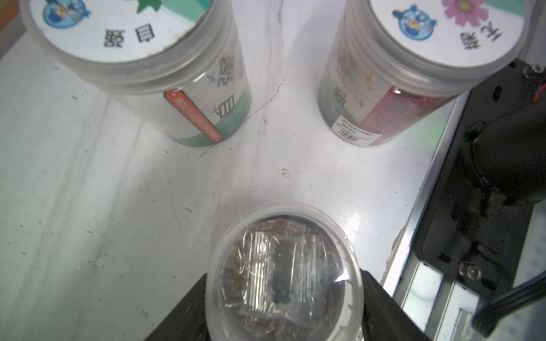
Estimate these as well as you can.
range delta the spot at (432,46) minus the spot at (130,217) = -6.3 centimeters
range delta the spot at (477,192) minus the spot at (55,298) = 2.3 centimeters
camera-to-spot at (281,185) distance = 14.7 centimeters
